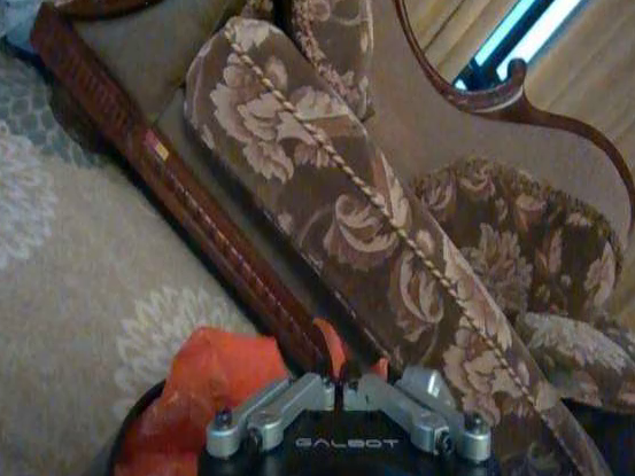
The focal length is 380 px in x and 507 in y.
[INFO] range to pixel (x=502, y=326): 83.1 cm
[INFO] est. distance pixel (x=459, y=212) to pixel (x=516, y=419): 63.1 cm
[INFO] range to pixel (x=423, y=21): 194.0 cm
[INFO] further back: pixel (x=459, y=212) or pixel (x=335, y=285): pixel (x=459, y=212)
